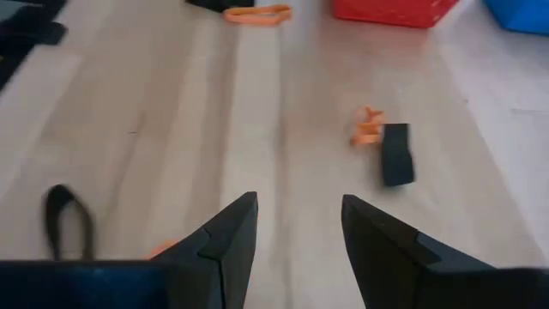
In the wrist view, how should the gripper be shifted to sit in line with the blue basket at pixel (521,15)? A rough figure will do. Use a full sentence. Aiming the tool tip at the blue basket at pixel (521,15) without moving forward requires 30 centimetres to the right and 10 centimetres up.
To reach the red basket at pixel (410,13), how far do I go left or right, up or down, forward or back? A rough figure will do. Use a full sentence. I can touch the red basket at pixel (410,13) with my fingertips by moving 15 centimetres to the right, 10 centimetres up and 27 centimetres forward.
Range to the blue basket at pixel (521,15)? A rough figure will do. Use a full sentence. In camera coordinates, the blue basket at pixel (521,15) has a depth of 35 centimetres.
